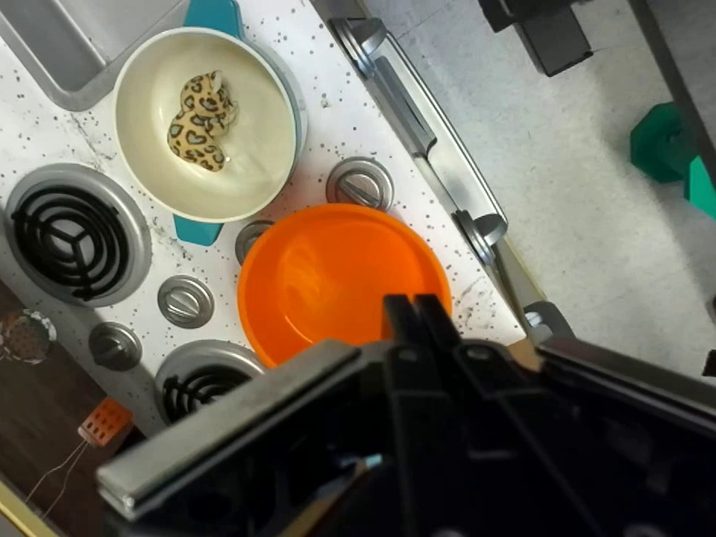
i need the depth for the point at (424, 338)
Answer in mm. Close to 139 mm.
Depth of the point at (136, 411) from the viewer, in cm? The depth is 56.2 cm.
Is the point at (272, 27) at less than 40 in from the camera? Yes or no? Yes.
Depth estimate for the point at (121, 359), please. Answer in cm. Estimated at 53.3 cm.
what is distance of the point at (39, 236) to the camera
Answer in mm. It's about 475 mm away.
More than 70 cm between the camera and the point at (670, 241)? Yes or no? Yes.
